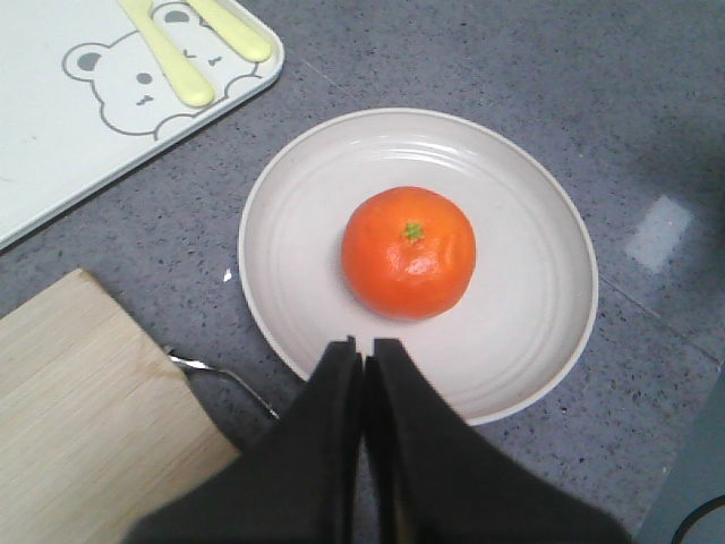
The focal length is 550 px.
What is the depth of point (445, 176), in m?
0.364
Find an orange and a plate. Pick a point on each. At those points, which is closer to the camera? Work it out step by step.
Orange: pixel (409, 240), depth ≈ 27.2 cm
Plate: pixel (502, 348), depth ≈ 31.0 cm
Depths: 27.2 < 31.0
Closer to the camera: orange
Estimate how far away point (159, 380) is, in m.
0.264
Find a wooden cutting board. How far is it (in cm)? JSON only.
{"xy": [107, 435], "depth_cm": 25.0}
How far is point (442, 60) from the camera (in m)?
0.421
